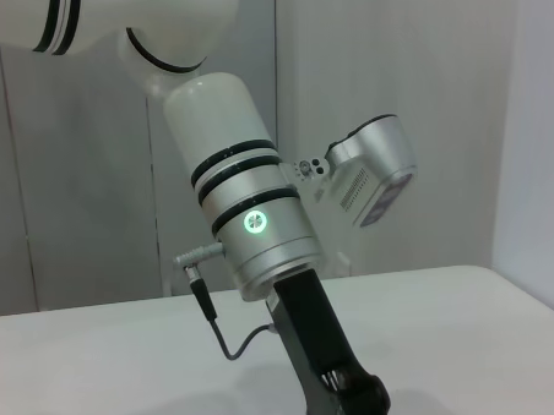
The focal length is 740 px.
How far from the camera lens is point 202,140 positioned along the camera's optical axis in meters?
0.447

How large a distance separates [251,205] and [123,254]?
1640 millimetres

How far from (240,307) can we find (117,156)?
1.235 meters

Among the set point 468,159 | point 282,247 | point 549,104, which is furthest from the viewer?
point 468,159

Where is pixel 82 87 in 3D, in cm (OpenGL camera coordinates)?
(-48.6, 30.0, -185.8)

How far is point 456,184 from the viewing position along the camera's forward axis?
1025 mm

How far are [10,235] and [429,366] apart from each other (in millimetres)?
1538

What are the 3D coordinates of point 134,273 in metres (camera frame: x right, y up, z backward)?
(-0.396, -0.184, -2.041)

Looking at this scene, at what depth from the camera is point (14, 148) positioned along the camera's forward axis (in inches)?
74.11

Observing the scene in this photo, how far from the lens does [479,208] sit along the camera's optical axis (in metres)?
0.959

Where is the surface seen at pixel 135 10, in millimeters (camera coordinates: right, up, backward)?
(-84, 117, -444)

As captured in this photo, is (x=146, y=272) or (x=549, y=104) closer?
(x=549, y=104)

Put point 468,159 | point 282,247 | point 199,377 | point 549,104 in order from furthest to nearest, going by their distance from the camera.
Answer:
1. point 468,159
2. point 549,104
3. point 199,377
4. point 282,247

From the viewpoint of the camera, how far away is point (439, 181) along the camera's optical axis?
3.537ft

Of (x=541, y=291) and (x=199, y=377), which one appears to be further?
(x=541, y=291)

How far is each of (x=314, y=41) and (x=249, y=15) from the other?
14.60 inches

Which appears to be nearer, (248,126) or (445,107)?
(248,126)

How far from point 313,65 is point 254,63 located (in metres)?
0.369

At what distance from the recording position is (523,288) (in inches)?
33.35

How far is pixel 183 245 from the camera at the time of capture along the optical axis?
2.052 meters

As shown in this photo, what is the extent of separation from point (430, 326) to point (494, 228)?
207mm

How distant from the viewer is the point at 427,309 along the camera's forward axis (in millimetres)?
787

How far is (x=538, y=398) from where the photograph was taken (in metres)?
0.626
